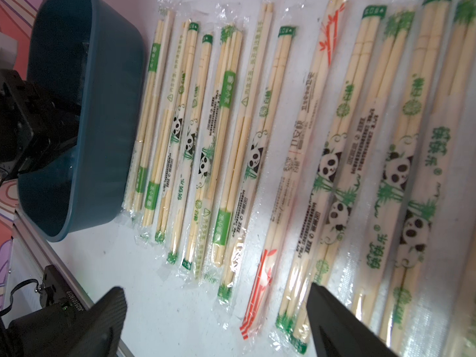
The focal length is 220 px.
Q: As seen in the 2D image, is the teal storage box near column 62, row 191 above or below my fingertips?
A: above
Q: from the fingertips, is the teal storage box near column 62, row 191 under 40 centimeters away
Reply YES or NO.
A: YES
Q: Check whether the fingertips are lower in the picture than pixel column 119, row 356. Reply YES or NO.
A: NO
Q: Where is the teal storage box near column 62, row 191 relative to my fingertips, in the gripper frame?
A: 23.8 centimeters to the left / 7.8 centimeters down / 21.4 centimeters forward
